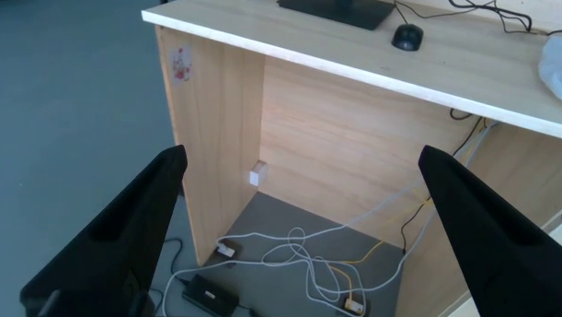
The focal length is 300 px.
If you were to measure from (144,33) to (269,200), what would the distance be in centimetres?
191.5

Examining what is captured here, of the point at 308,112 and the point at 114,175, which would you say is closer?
the point at 308,112

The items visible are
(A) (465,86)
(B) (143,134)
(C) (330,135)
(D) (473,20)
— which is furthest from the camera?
(B) (143,134)

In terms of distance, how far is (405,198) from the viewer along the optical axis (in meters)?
1.163

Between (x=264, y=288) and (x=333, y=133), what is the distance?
0.666 m

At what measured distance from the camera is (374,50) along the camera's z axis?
52.2cm

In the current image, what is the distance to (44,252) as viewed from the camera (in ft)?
4.135

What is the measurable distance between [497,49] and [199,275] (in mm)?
1153

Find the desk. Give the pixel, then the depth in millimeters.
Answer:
(325, 147), 1162 millimeters

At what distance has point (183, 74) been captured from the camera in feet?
2.261

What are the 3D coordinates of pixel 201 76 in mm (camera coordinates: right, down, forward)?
(-192, -202, 747)

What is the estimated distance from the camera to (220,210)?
117.9 centimetres

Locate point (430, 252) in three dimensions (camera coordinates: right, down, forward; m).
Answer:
(0.509, 0.318, 1.005)

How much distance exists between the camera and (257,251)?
51.24 inches

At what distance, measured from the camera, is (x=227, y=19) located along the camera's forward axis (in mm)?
561

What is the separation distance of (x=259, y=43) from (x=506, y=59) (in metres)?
0.464

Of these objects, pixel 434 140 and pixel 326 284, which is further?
pixel 326 284

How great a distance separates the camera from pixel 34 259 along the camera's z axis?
1238 millimetres
